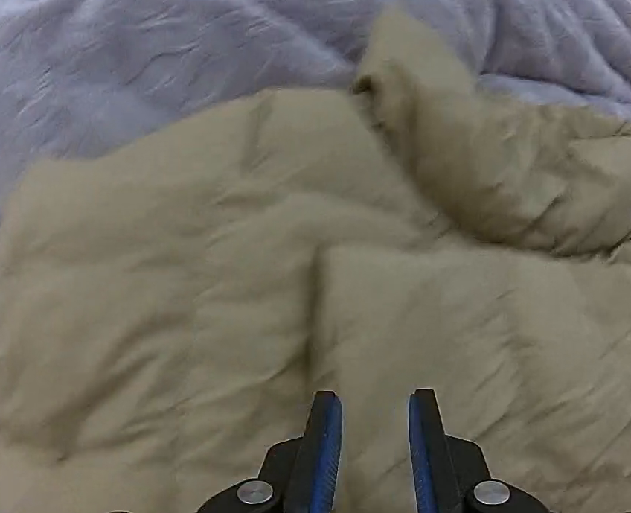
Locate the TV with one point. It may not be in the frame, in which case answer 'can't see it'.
can't see it
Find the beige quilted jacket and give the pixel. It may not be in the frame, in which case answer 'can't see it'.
(222, 298)
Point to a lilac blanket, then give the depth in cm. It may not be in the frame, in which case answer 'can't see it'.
(73, 60), 19.8 cm
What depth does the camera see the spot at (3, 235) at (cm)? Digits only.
16.7
